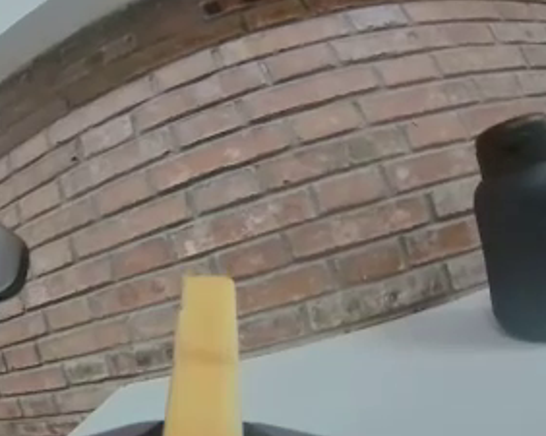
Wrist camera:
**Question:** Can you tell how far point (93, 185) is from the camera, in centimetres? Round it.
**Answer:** 47 cm or so.

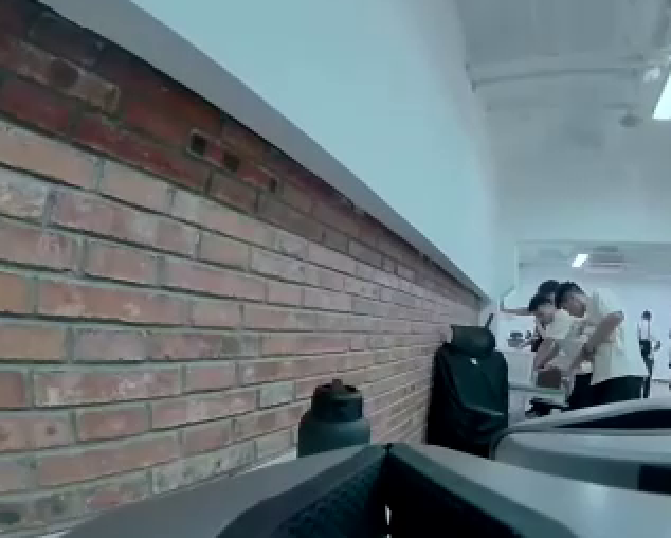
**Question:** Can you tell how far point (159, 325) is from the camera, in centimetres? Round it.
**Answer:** 49 cm or so.

